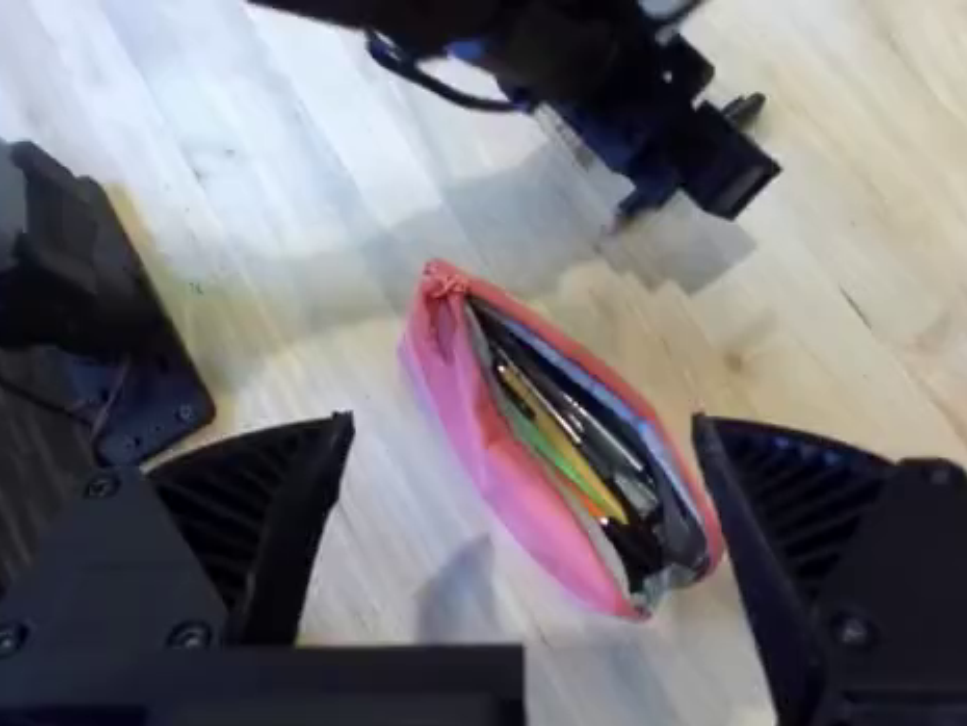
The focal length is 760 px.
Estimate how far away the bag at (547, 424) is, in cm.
41.1
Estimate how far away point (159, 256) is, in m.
0.52
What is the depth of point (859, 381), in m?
0.47
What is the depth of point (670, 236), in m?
0.50
